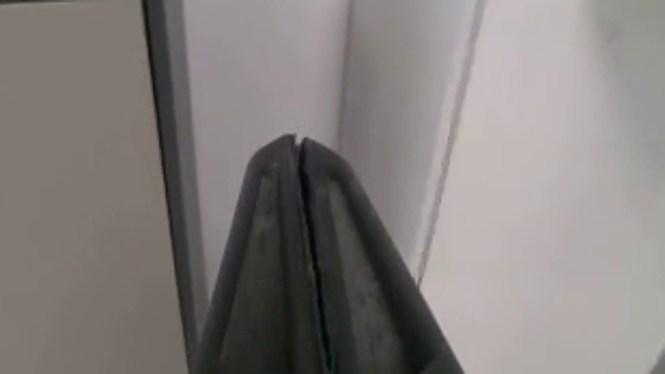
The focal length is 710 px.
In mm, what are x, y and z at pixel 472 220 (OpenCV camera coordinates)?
(91, 22, 484)

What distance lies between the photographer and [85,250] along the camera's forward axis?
449 mm

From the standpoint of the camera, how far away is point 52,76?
0.363 meters

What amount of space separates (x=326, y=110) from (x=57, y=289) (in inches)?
13.57

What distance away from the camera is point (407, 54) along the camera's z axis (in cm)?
47.9

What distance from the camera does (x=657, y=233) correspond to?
1.702ft

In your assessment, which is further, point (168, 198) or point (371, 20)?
point (371, 20)

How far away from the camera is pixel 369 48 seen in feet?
1.917

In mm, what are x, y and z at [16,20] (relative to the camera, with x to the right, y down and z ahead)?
(-160, -85, 339)

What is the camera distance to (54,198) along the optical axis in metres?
0.416

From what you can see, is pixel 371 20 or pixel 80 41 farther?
pixel 371 20

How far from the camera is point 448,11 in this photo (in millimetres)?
401

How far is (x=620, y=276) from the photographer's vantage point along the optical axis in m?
0.545

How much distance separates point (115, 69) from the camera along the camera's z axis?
367 mm

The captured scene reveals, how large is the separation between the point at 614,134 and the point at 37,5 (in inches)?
13.46

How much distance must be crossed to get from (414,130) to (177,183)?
161mm

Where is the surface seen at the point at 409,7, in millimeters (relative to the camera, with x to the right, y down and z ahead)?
(49, -117, 467)

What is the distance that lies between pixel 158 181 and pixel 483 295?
0.261 metres

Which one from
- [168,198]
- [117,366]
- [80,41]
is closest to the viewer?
[80,41]

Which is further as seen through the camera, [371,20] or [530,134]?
[371,20]

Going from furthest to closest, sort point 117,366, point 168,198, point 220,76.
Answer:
point 220,76
point 117,366
point 168,198

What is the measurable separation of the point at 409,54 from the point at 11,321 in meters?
0.337

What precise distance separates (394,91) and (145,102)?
0.649 feet
